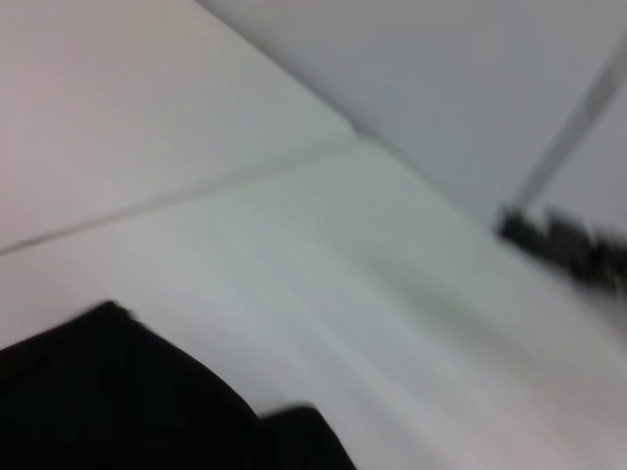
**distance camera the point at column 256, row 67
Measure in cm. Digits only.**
70.2

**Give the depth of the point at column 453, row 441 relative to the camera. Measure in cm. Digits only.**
39.8

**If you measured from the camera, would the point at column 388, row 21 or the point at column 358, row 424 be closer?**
point at column 358, row 424

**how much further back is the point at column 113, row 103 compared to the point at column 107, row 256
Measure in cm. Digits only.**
13.5

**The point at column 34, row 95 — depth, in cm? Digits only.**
48.8

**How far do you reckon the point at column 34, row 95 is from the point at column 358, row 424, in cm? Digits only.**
36.1

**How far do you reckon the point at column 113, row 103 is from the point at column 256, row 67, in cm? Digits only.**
22.4

